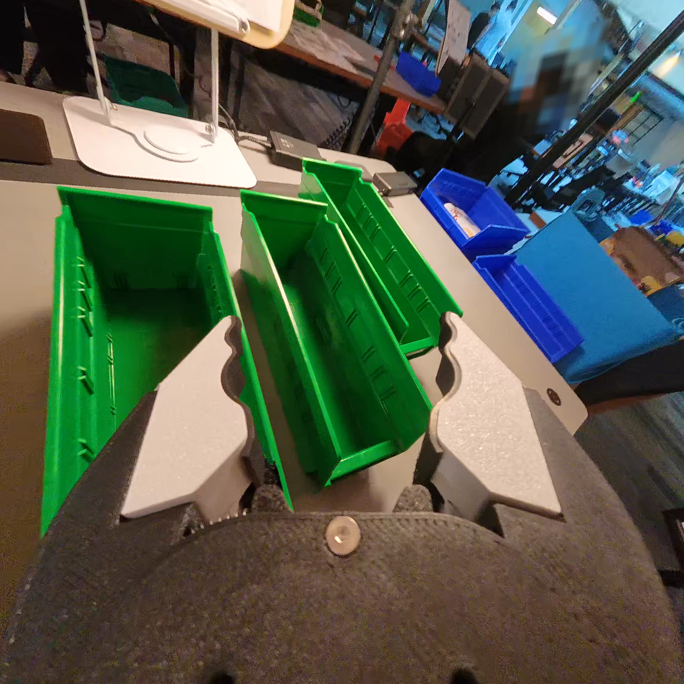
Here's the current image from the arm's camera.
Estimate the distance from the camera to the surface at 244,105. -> About 2.39 meters
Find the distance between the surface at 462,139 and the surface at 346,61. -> About 0.85 meters
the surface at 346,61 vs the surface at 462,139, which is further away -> The surface at 462,139
